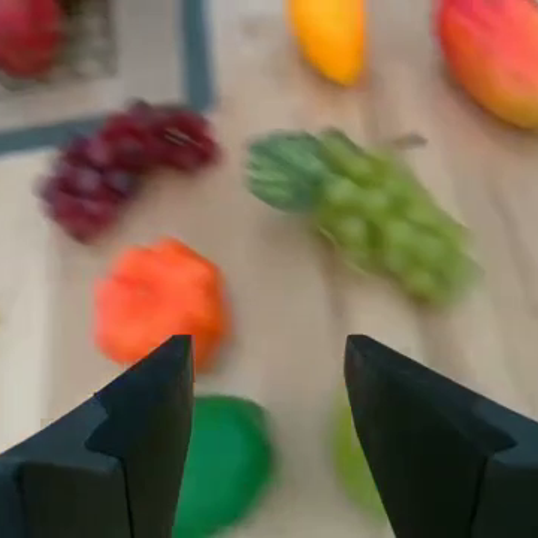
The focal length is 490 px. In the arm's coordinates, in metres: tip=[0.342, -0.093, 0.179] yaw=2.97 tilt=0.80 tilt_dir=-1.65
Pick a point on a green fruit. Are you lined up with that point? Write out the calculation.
Green fruit: at (227, 471)
Going straight down, the gripper lands at: (271, 436)
Gap right in the picture ≈ -0.020 m
Gap up in the picture ≈ -0.017 m
Picture right, in the arm's axes = (cos(yaw), sin(yaw)) = (cos(2.97), sin(2.97)) = (-0.985, 0.171)
Picture up, in the arm's axes = (-sin(yaw), cos(yaw)) = (-0.171, -0.985)
Move = gap right × picture right + gap up × picture up = -0.020 × (-0.985, 0.171) + (-0.017) × (-0.171, -0.985) = (0.023, 0.013) m
Target = tip + move = (0.342, -0.093) + (0.023, 0.013) = (0.365, -0.080) m
Distance to move = √(0.023² + 0.013²) = 0.026 m
Lined up (within 0.02 m)? 0.026 ≥ 0.02, so no
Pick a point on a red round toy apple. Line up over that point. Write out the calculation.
Red round toy apple: at (8, 29)
Going straight down, the gripper lands at: (271, 436)
Gap right in the picture ≈ -0.183 m
Gap up in the picture ≈ 0.289 m
Picture right, in the arm's axes = (cos(yaw), sin(yaw)) = (cos(2.97), sin(2.97)) = (-0.985, 0.171)
Picture up, in the arm's axes = (-sin(yaw), cos(yaw)) = (-0.171, -0.985)
Move = gap right × picture right + gap up × picture up = -0.183 × (-0.985, 0.171) + 0.289 × (-0.171, -0.985) = (0.131, -0.316) m
Target = tip + move = (0.342, -0.093) + (0.131, -0.316) = (0.473, -0.409) m
Distance to move = √(0.131² + (-0.316)²) = 0.342 m
Already lined up (within 0.02 m)? 0.342 ≥ 0.02, so no
